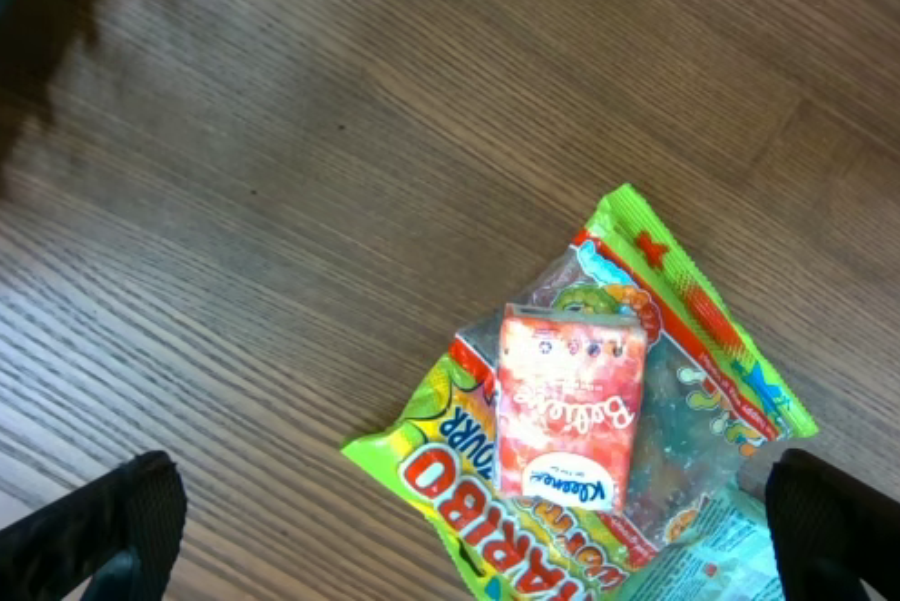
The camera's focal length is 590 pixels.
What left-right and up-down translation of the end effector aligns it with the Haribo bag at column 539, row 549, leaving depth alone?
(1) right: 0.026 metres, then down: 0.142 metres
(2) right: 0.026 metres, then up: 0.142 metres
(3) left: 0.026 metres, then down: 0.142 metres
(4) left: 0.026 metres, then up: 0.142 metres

1

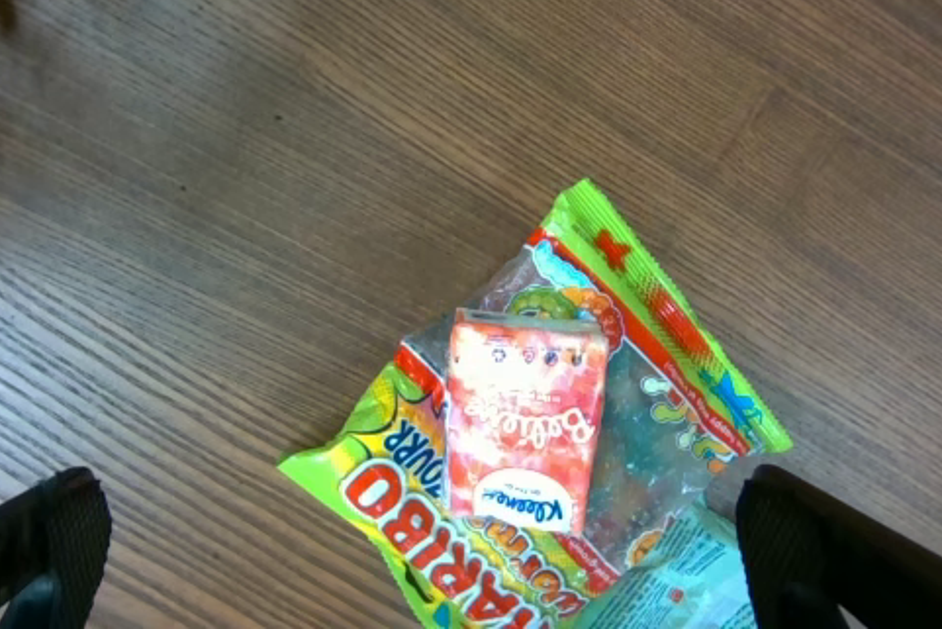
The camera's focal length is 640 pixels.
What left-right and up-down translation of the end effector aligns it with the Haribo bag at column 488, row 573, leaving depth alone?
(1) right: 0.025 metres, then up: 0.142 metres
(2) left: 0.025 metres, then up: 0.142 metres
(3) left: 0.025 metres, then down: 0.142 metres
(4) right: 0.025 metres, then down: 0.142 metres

4

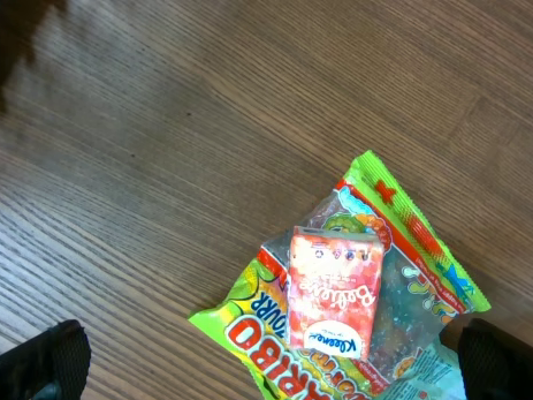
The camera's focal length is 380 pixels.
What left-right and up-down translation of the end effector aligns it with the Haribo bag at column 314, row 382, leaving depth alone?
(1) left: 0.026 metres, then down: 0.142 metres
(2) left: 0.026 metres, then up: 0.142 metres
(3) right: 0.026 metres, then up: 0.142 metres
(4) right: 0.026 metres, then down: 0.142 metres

4

